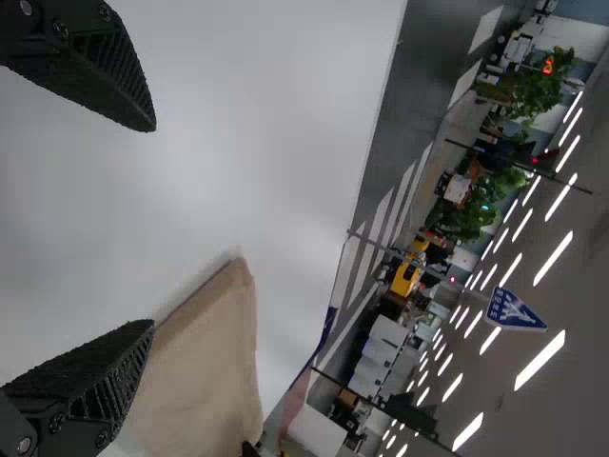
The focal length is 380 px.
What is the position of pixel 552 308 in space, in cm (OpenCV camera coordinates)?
(350.6, 118.8, 522.2)

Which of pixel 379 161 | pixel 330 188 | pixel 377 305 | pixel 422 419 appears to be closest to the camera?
pixel 330 188

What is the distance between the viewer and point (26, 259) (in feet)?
0.690

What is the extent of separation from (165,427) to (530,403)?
559.7 centimetres

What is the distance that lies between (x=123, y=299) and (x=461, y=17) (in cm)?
511.4

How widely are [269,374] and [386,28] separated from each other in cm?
64.0

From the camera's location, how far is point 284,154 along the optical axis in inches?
16.33

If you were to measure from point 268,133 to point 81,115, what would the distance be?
0.192m

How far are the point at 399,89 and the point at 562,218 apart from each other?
4.606m

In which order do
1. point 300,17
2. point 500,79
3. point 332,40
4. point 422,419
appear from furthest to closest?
point 500,79 > point 422,419 > point 332,40 > point 300,17

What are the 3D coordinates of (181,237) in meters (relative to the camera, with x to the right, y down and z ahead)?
(-0.106, 0.011, 0.323)

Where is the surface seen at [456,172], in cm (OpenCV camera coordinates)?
(385.2, -131.6, 942.0)

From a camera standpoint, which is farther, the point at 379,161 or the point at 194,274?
the point at 379,161

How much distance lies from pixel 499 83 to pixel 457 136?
1.277m

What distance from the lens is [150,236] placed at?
11.43 inches

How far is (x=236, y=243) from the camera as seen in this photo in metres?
0.409

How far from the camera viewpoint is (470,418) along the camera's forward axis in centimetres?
598.7

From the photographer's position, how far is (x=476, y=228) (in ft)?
32.413

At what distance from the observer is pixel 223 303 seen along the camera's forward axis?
410mm

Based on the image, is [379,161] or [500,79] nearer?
[379,161]

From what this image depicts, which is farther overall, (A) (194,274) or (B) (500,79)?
(B) (500,79)

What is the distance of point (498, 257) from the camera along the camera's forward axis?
8874 mm

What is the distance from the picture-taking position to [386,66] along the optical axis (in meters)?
0.558
